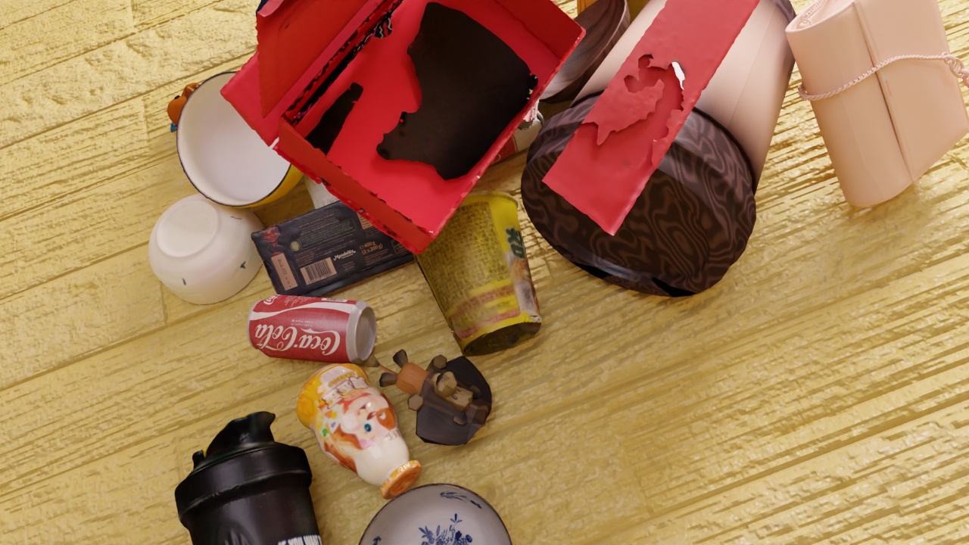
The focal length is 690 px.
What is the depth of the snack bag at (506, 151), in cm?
65.0
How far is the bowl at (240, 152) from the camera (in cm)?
62.9
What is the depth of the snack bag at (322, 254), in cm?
61.0
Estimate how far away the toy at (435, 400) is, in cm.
53.3
